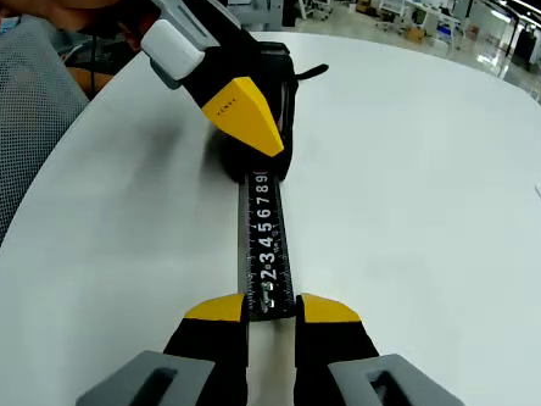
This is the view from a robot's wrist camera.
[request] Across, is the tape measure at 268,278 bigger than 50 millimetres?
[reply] no
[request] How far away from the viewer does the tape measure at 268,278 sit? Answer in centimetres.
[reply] 11.8 centimetres
